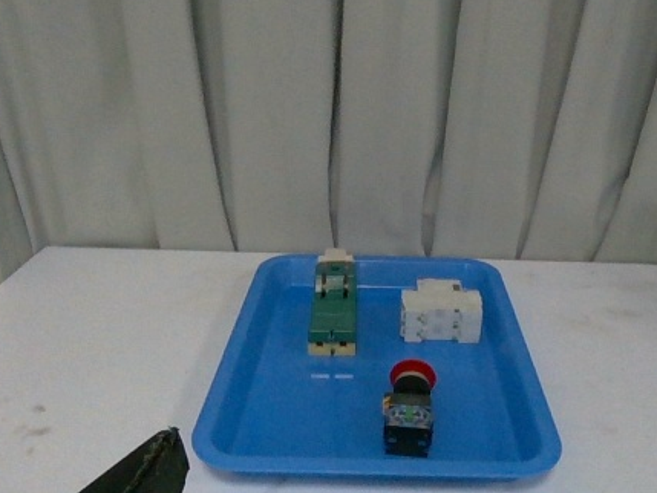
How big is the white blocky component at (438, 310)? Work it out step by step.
Physical size ≈ 7.5 cm
Edges: (402, 310), (481, 310)
Size in the image = 481 - 402 = 79 px
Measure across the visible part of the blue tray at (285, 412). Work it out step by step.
Physical size ≈ 25.9 cm
Edges: (221, 363), (535, 370)
Size in the image = sqrt((535 - 221)^2 + (370 - 363)^2) = 314 px
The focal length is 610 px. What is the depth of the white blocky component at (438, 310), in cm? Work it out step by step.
Depth = focal length * physical size / size in the image = 610 * 7.5 / 79 = 57.9 cm
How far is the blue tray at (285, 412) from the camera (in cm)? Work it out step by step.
Depth = focal length * physical size / size in the image = 610 * 25.9 / 314 = 50.3 cm
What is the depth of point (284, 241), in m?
0.732
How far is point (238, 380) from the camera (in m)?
0.503
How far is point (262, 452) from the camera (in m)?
0.463
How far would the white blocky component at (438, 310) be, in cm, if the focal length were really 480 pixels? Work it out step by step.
Depth = focal length * physical size / size in the image = 480 * 7.5 / 79 = 45.6 cm
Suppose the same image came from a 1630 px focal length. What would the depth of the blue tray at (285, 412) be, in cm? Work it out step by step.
Depth = focal length * physical size / size in the image = 1630 * 25.9 / 314 = 134.4 cm
